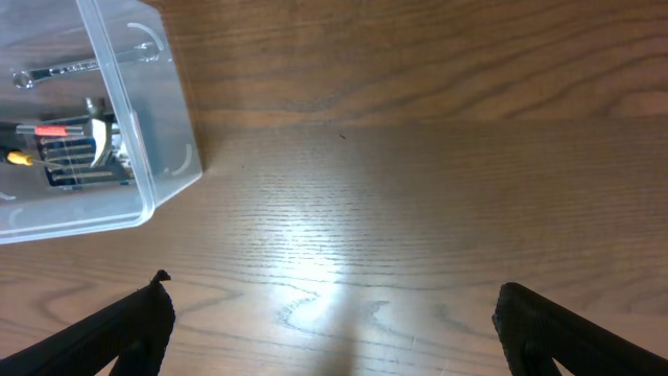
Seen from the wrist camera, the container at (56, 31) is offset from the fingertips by 268 mm to the left.
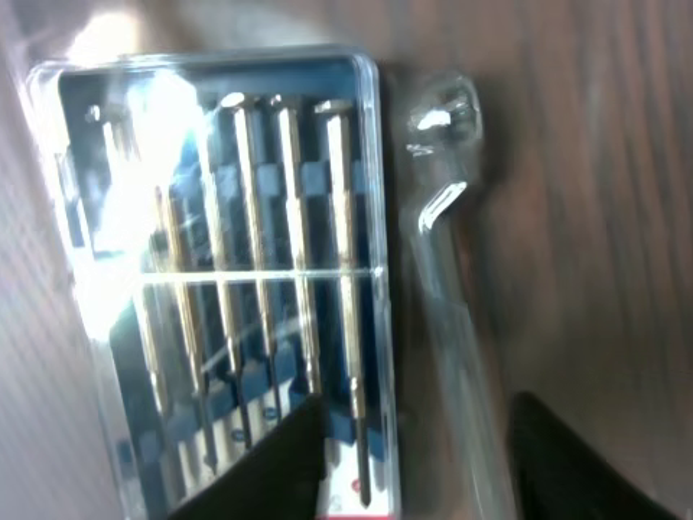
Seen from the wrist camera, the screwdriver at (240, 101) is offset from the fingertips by 40 mm to the left.
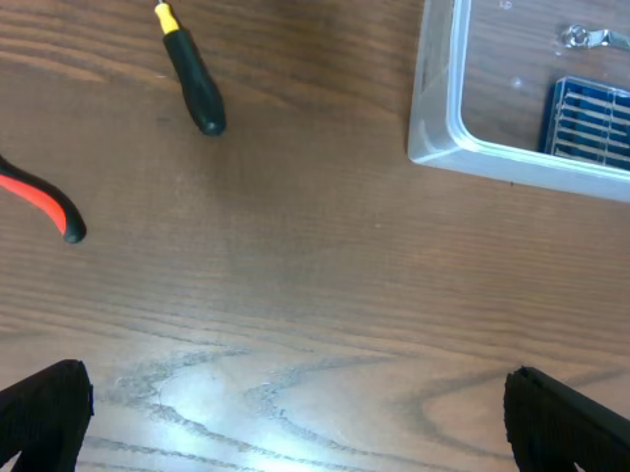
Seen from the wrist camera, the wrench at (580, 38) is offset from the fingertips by 233 mm to the right.
